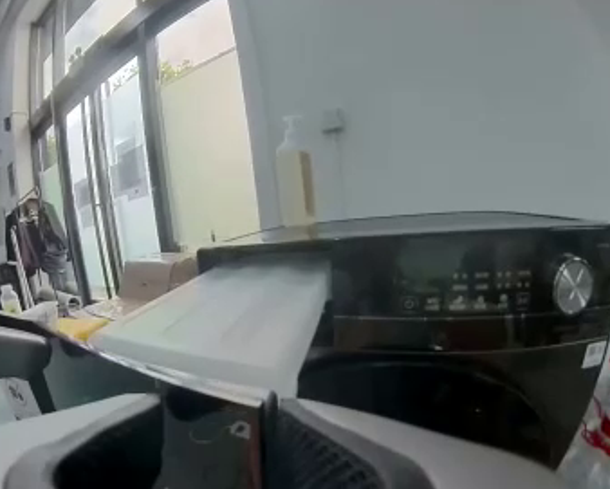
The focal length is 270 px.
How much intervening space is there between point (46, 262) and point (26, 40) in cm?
351.2

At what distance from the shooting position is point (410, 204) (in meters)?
1.043

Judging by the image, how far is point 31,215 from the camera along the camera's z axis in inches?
75.93

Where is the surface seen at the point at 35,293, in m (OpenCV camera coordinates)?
(-3.511, 0.616, 2.442)

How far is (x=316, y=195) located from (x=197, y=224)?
97.5 centimetres

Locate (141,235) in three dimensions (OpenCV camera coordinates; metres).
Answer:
(-1.311, -0.092, 1.957)

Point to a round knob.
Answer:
(574, 282)

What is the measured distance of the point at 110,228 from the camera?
2020mm

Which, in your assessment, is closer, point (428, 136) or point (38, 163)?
point (428, 136)

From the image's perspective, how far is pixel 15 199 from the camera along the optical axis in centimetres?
233.1

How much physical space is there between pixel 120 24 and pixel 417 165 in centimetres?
243.4

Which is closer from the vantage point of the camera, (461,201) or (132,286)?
(461,201)

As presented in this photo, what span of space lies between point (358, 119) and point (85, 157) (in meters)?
2.425

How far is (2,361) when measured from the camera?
0.083 meters

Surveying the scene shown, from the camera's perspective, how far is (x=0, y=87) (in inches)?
87.19

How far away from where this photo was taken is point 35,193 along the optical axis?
2.009 metres

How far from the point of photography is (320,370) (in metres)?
0.290
